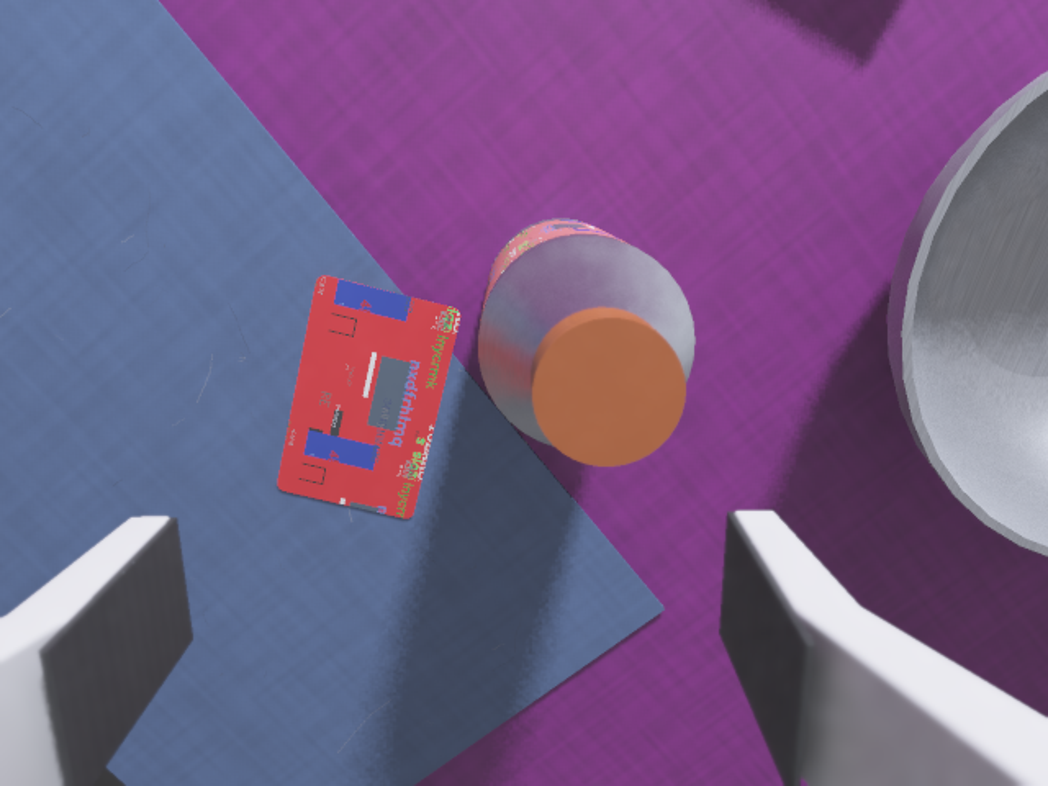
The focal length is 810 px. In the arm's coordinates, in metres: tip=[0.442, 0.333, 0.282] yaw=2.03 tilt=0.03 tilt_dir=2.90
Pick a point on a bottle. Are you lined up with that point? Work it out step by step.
Bottle: pixel (593, 354)
Where the gripper would land: (485, 335)
Error right in the picture ≈ 0.024 m
Error up in the picture ≈ 0.024 m, after correcting for the viewing angle (in raw pixels, the point is below the landing spot)
Picture right, in the arm's axes = (cos(yaw), sin(yaw)) = (cos(2.03), sin(2.03)) = (-0.443, 0.896)
Picture up, in the arm's axes = (-sin(yaw), cos(yaw)) = (-0.896, -0.443)
Move = error right × picture right + error up × picture up = 0.024 × (-0.443, 0.896) + 0.024 × (-0.896, -0.443) = (-0.032, 0.011) m
New position = tip + move = (0.442, 0.333) + (-0.032, 0.011) = (0.410, 0.344) m
Distance to move = √((-0.032)² + 0.011²) = 0.034 m
Lined up (within 0.02 m)? 0.034 ≥ 0.02, so no
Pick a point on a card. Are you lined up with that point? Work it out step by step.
Card: pixel (367, 397)
Where the gripper would land: (485, 335)
Error right in the picture ≈ -0.046 m
Error up in the picture ≈ -0.022 m
Picture right, in the arm's axes = (cos(yaw), sin(yaw)) = (cos(2.03), sin(2.03)) = (-0.443, 0.896)
Picture up, in the arm's axes = (-sin(yaw), cos(yaw)) = (-0.896, -0.443)
Move = error right × picture right + error up × picture up = -0.046 × (-0.443, 0.896) + (-0.022) × (-0.896, -0.443) = (0.040, -0.031) m
New position = tip + move = (0.442, 0.333) + (0.040, -0.031) = (0.482, 0.302) m
Distance to move = √(0.040² + (-0.031)²) = 0.051 m
Lined up (within 0.02 m)? 0.051 ≥ 0.02, so no
